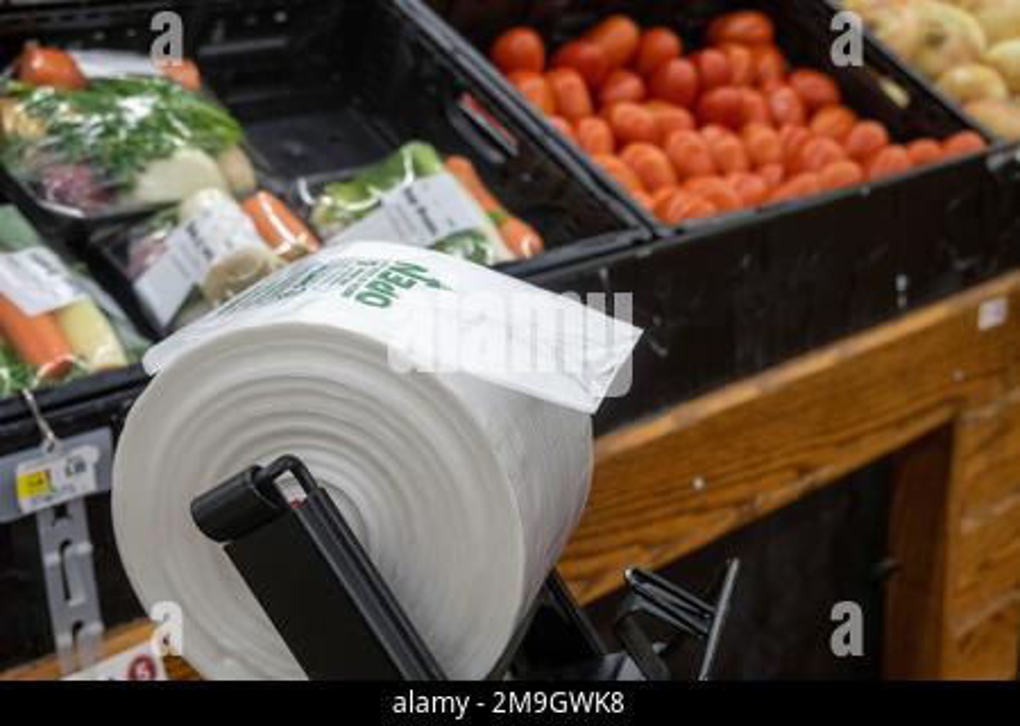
In this image, the depth of the orange carrot at column 497, row 212 is roughly 176 cm.
Comparing how far the white price tag at column 193, row 257 and the roll of plastic produce bag are from the camera, the nearer is the roll of plastic produce bag.
Looking at the packaged vegetable tray at column 420, row 207 and point column 96, row 482, the camera sits closer to point column 96, row 482.
Of point column 687, row 348 and point column 506, row 568, the one farther from the camera is point column 687, row 348.
The picture puts point column 71, row 325 at a depth of 150 cm.
The packaged vegetable tray at column 420, row 207 and the white price tag at column 193, row 257 sit about 20 cm from each other.
